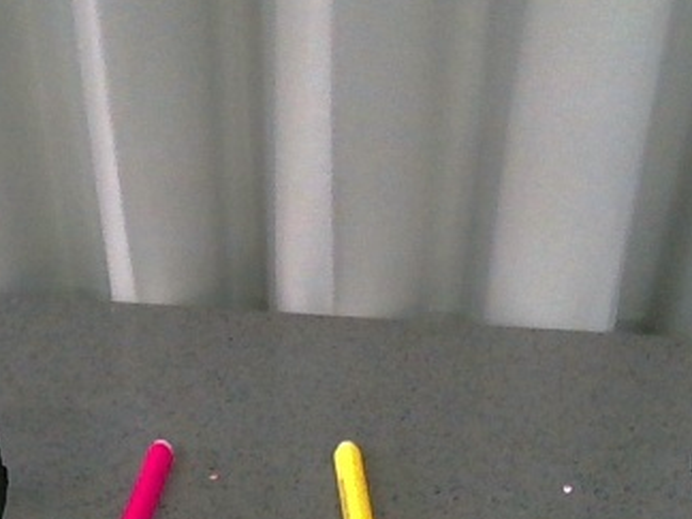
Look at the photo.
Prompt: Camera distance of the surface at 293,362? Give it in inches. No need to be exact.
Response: 24

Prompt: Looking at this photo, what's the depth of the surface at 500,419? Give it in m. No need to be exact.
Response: 0.56

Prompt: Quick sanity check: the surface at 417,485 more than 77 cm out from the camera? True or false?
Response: False.

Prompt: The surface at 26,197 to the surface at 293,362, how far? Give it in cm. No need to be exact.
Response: 26

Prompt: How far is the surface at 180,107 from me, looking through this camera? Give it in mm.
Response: 596

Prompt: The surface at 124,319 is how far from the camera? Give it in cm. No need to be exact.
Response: 65

